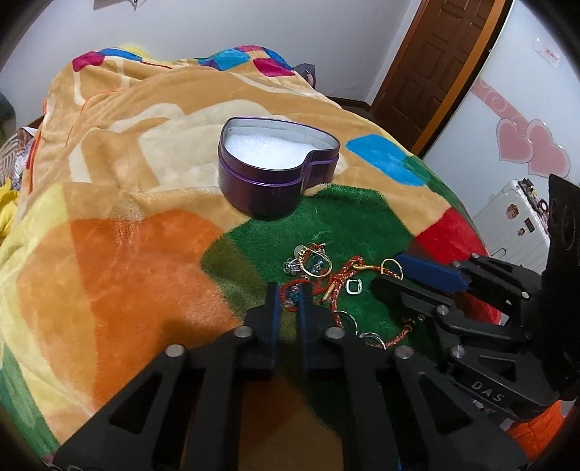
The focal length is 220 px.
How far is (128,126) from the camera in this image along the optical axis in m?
0.174

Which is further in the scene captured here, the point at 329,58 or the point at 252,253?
the point at 329,58

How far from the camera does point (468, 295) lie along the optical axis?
14.2cm

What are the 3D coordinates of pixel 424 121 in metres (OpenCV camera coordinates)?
(1.099, -0.923, 1.413)

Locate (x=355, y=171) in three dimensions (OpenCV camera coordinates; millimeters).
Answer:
(62, -60, 203)

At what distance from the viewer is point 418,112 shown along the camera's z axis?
4.709 ft

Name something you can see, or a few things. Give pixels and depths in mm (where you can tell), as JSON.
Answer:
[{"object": "blanket", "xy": [108, 254], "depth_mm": 88}, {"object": "white suitcase", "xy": [507, 217]}, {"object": "red braided cord", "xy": [290, 286]}, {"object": "heart-shaped tin", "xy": [275, 163]}]

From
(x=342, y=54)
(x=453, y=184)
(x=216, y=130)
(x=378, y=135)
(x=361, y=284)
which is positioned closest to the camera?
(x=361, y=284)

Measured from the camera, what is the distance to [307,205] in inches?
6.41

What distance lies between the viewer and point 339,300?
123 mm

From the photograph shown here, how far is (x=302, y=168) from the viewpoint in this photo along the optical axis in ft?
0.448

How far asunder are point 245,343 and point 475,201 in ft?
3.944

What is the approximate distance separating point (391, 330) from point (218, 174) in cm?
16.6

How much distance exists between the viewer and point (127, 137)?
0.527ft

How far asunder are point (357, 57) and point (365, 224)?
1976mm

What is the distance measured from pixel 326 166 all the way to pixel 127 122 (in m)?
0.222

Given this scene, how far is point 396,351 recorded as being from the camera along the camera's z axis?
64 millimetres

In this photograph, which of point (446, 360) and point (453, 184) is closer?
point (446, 360)
